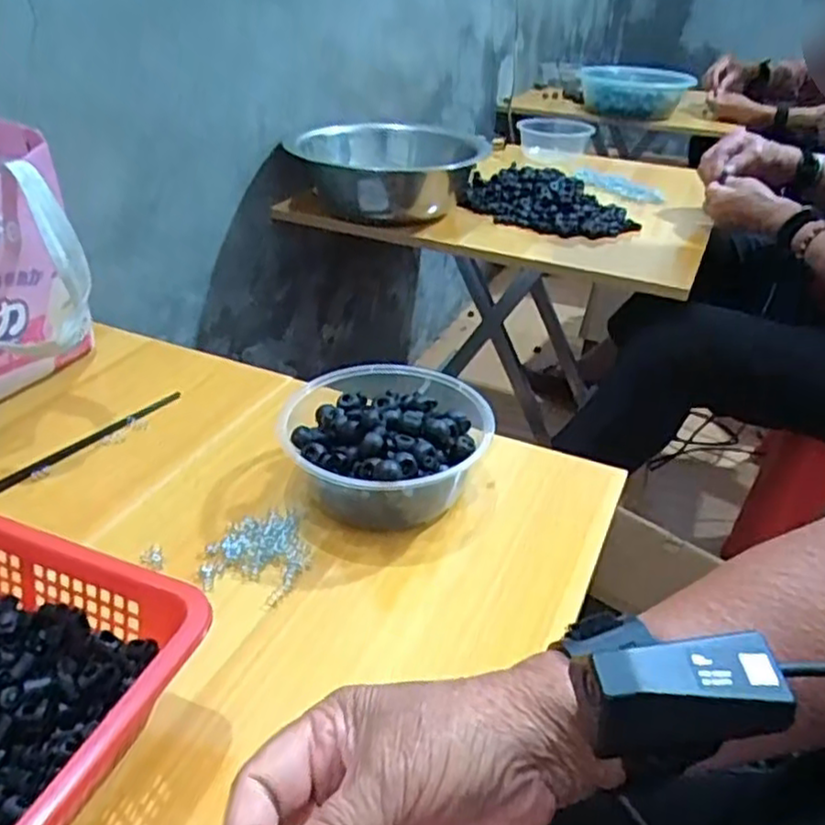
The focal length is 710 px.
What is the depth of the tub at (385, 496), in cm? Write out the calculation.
Endpoints: (277, 432), (495, 432)
Real size ≈ 15.3 cm
Apparent size = 495 - 277 = 218 px
Distance from the camera = focal length × real size / apparent size = 710 × 15.3 / 218 = 49.8 cm
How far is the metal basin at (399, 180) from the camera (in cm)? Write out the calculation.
Endpoints: (284, 149), (491, 149)
Real size ≈ 29.7 cm
Apparent size = 491 - 284 = 207 px
Distance from the camera = focal length × real size / apparent size = 710 × 29.7 / 207 = 101.9 cm
